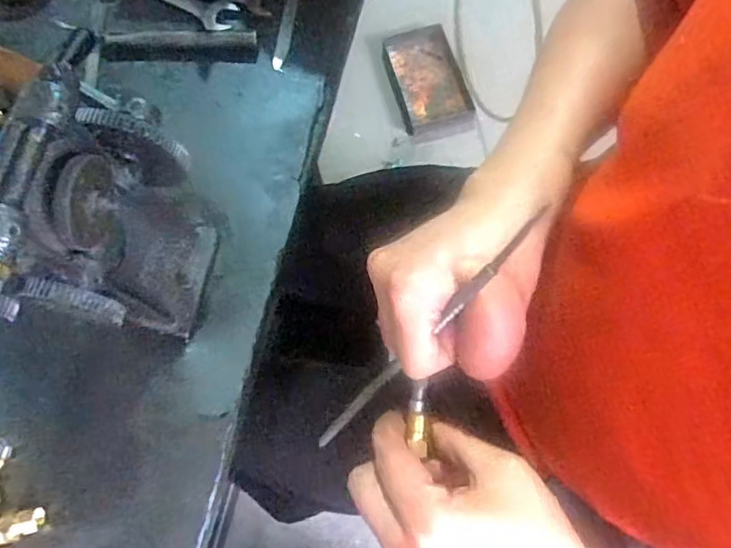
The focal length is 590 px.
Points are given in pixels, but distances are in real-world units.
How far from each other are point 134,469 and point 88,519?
1.63 inches

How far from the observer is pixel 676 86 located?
0.257 m

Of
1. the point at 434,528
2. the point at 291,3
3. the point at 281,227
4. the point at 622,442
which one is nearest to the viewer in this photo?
the point at 434,528

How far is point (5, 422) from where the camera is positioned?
39.5 cm

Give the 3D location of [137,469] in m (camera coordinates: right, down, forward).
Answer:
(-0.151, 0.129, 0.384)

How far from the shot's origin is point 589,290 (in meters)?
0.317

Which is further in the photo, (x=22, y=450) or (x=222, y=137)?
(x=222, y=137)

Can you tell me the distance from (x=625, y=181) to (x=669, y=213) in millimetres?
39

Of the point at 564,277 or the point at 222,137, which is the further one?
the point at 222,137

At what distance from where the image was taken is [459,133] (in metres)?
1.164

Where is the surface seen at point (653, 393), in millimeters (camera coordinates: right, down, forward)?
(130, 54, 282)

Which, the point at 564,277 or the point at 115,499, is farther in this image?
the point at 115,499

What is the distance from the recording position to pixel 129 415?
0.394 metres

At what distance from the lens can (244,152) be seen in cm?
46.8

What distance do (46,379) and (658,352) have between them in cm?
37.5

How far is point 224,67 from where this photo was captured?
0.487 meters

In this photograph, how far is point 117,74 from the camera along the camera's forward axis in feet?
1.592

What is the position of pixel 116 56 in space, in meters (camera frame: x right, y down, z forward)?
(-0.216, -0.189, 0.486)

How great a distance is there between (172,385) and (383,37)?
991mm

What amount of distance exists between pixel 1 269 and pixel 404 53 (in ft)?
3.551

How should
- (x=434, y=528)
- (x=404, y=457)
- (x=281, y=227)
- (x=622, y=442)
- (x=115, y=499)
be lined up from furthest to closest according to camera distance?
(x=281, y=227)
(x=115, y=499)
(x=622, y=442)
(x=404, y=457)
(x=434, y=528)

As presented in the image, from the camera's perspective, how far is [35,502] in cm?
37.9

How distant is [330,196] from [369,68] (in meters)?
0.719
